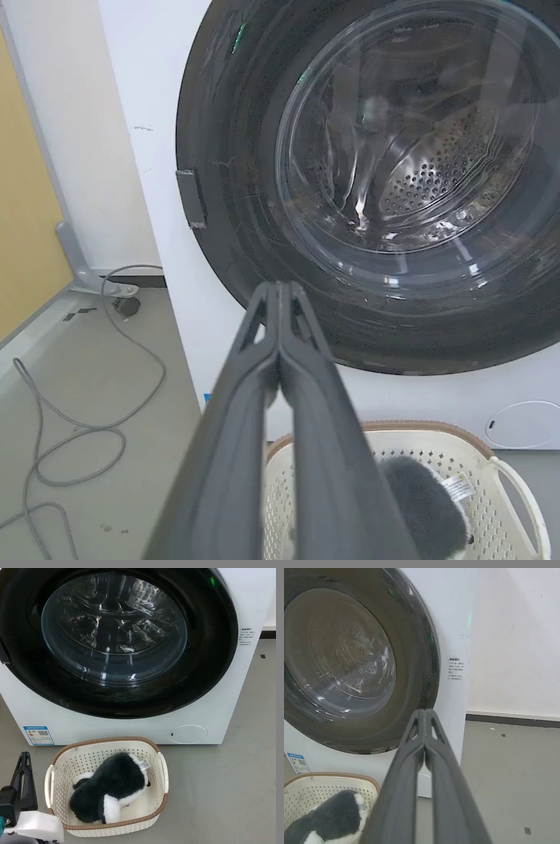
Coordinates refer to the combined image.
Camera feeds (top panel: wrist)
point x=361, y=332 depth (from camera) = 17.9 inches
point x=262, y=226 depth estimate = 16.6 inches
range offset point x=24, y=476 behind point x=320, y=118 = 10.9 inches
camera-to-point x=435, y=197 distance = 17.3 inches
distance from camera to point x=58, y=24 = 32.3 inches
